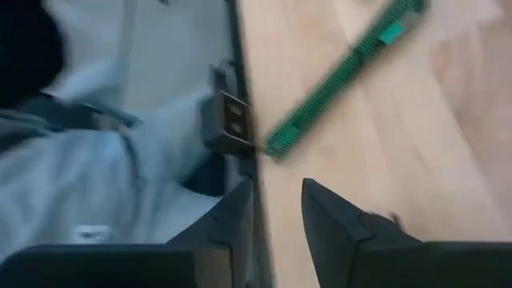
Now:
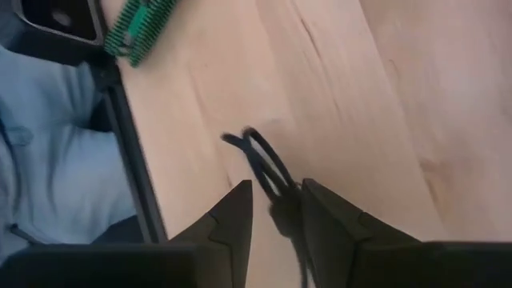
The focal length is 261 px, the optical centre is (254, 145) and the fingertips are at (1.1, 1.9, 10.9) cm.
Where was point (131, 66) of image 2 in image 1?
[272, 162]
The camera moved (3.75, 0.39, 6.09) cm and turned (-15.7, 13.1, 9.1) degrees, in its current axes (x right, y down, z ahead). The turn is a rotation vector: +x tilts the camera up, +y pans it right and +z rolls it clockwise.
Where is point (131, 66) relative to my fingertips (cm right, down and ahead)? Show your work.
In image 1: (272, 162)
Lens distortion: small
Without the rotation = (272, 162) rotated by (15.7, -13.1, -9.1) degrees = (208, 91)
Disparity in x = 208 - 131 = 77 px
Pixels from centre = 208 - 254 = -46 px
Depth = (focal length * move right - pixels from centre * move ahead) / disparity = (261 * 3.75 - (-46) * 6.09) / 77 = (978.75 - (-280.14)) / 77 = 1258.89 / 77 = 16.3 cm
Right of the camera = (x - centre x) * depth / focal length = (131 - 254) * 16.3 / 261 = -7.7 cm
Down from the camera = (y - centre y) * depth / focal length = (66 - 145) * 16.3 / 261 = -4.9 cm
From the fingertips = (right, down, depth) - fingertips = (-7.7, -4.9, 16.3) - (1.1, 1.9, 10.9) = (-8.8, -6.8, 5.4) cm
Between the fingers? no
